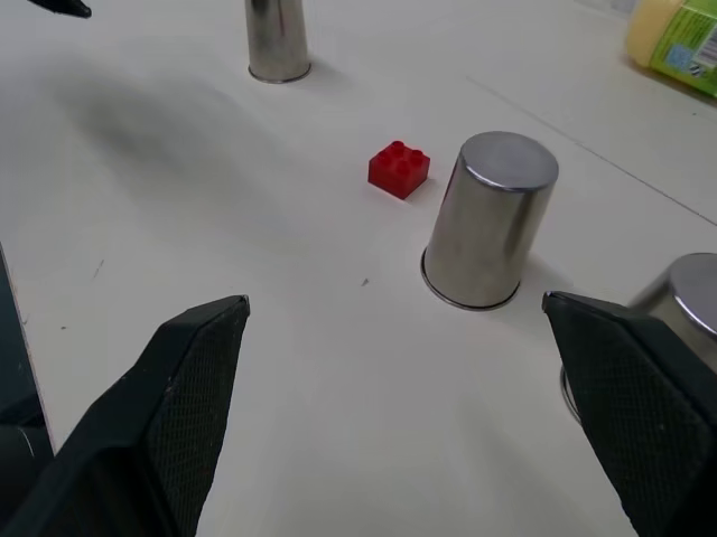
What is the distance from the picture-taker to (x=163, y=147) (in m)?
0.324

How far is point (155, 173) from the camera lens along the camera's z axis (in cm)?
30.5

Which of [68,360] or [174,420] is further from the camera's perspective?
[68,360]

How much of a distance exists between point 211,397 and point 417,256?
20.4 cm

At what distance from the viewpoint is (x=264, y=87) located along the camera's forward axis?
1.258 ft

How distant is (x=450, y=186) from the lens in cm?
21.8

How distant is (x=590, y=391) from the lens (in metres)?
0.083

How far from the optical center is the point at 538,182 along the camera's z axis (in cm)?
19.5

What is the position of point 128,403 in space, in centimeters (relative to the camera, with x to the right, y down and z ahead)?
(-3.1, 1.9, 6.1)

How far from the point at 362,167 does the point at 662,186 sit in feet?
0.732

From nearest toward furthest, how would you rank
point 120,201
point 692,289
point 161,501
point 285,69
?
point 161,501 < point 692,289 < point 120,201 < point 285,69

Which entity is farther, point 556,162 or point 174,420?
point 556,162

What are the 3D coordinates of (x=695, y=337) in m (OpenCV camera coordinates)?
(0.121, 0.024, 0.154)

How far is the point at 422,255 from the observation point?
0.885 feet

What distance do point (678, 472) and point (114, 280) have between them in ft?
0.854

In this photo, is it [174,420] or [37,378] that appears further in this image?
[37,378]

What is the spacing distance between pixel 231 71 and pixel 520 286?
0.317 meters

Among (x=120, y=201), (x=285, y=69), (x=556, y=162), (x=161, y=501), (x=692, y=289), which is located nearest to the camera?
(x=161, y=501)

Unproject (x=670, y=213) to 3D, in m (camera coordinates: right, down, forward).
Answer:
(0.221, -0.038, 0.304)

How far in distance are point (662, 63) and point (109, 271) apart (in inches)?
20.09

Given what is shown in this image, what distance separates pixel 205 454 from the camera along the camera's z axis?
0.073 metres

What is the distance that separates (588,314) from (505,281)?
0.514 feet

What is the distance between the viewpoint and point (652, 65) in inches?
16.94
